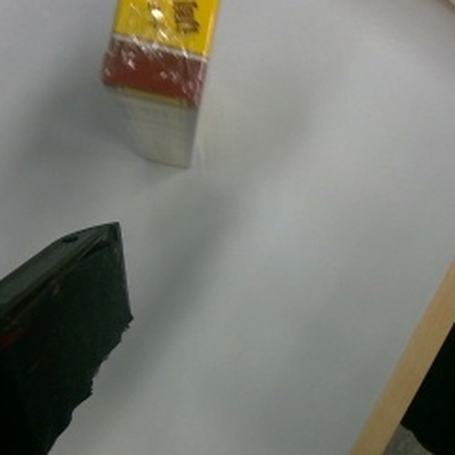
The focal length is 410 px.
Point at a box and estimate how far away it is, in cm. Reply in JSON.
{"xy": [158, 52], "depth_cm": 9.6}
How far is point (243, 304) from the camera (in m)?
0.22
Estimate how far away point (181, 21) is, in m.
0.10
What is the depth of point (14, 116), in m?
0.20
